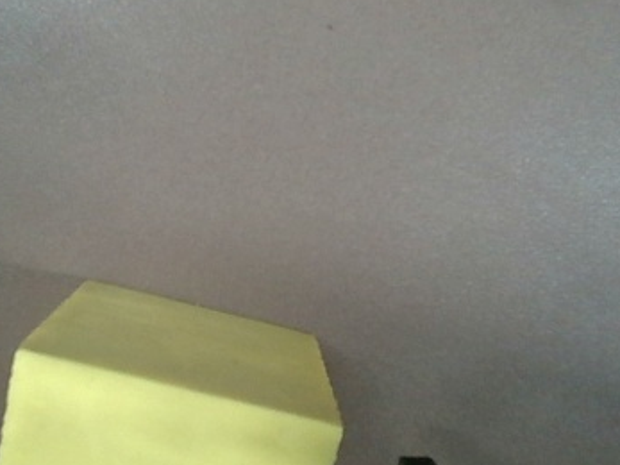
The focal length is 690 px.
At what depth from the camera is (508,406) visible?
0.648 feet

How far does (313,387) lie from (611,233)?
9.5cm

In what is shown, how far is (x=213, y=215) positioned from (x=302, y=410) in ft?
0.22

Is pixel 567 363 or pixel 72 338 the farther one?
pixel 567 363

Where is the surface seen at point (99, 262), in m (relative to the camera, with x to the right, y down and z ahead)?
(-0.057, 0.008, 0.183)

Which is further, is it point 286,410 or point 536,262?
point 536,262

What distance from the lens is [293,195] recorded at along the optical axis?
7.26 inches

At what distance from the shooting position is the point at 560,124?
187 millimetres

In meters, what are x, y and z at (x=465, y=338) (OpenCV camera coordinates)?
(0.042, 0.029, 0.194)

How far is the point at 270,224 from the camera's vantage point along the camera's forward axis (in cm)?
18.5

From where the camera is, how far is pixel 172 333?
159 millimetres

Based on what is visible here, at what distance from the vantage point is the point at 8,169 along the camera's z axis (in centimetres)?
17.8

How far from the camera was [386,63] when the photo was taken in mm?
181

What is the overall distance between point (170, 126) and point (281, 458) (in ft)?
0.30

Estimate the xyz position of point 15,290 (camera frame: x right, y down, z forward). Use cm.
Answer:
(-8.1, 1.6, 18.2)

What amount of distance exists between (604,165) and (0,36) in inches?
6.36

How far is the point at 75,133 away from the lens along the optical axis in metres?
0.18

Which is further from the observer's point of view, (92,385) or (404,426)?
(404,426)

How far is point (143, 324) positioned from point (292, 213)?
0.05 meters

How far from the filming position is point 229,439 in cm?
13.0

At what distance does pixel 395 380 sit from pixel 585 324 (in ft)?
0.17
